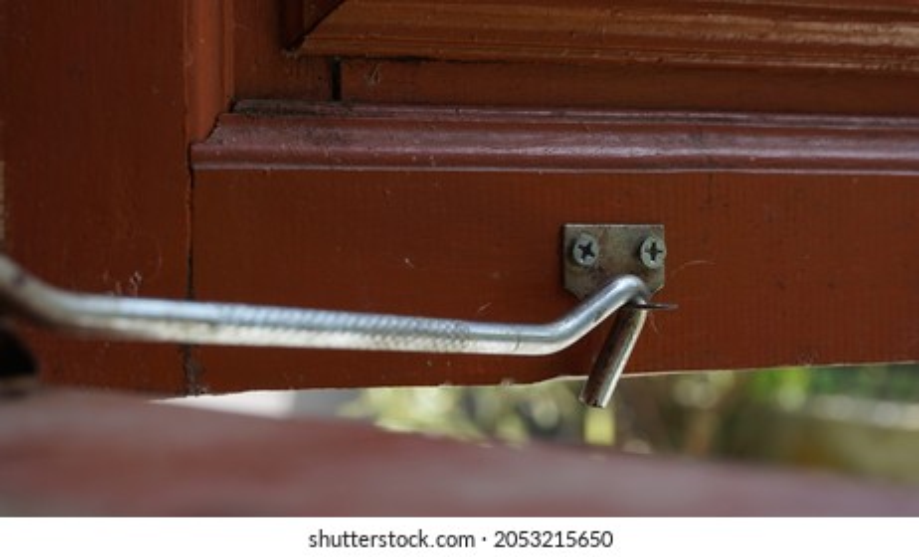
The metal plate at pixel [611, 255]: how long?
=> 3.0 centimetres
